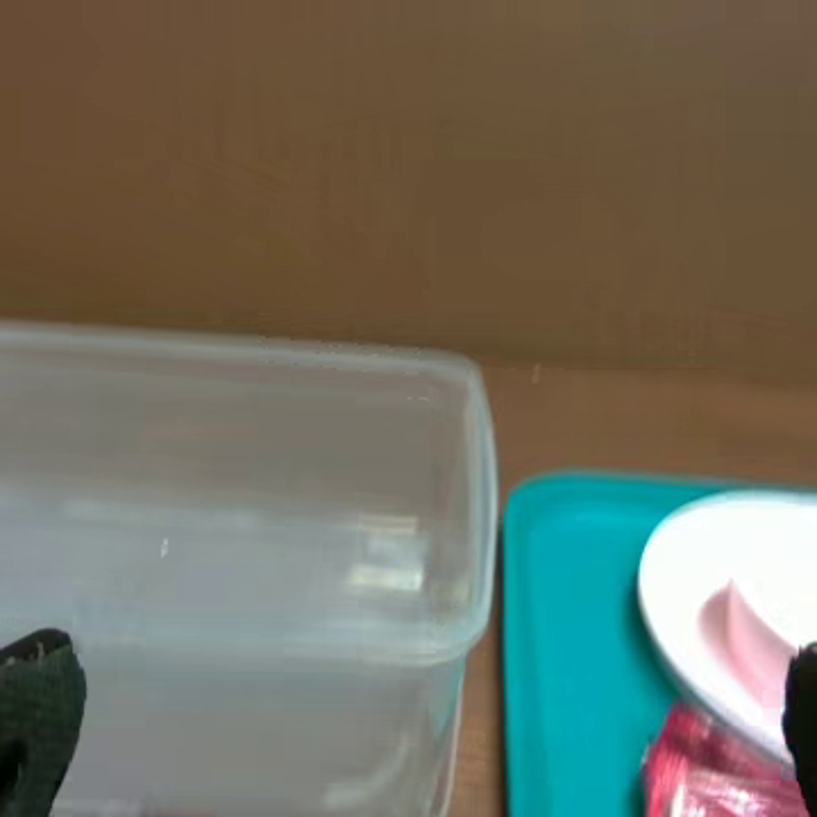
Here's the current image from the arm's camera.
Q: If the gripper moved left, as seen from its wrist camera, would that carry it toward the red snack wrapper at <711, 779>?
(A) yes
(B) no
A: B
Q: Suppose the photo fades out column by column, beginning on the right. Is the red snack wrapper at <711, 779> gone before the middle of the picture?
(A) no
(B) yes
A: B
